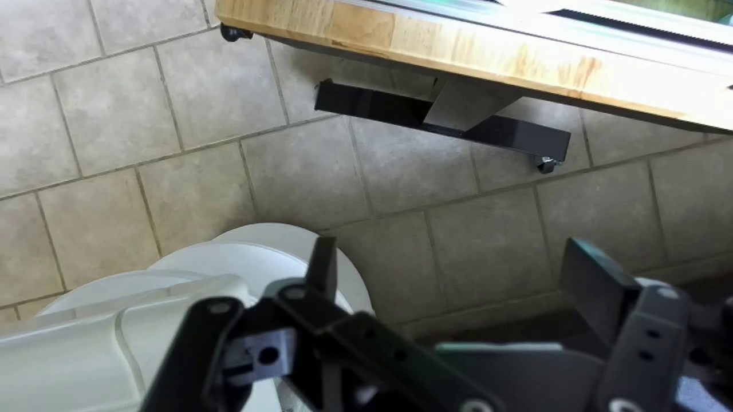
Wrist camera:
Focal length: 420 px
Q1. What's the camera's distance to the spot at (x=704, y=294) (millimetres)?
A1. 1000 millimetres

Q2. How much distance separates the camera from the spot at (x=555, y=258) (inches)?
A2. 42 inches

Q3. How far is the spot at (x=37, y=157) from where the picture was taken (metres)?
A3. 1.14 metres

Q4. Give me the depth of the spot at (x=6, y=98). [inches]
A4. 45 inches

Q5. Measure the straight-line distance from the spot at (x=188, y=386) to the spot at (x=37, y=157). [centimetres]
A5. 138 centimetres

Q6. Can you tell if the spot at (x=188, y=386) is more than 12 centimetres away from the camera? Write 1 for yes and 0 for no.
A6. 0

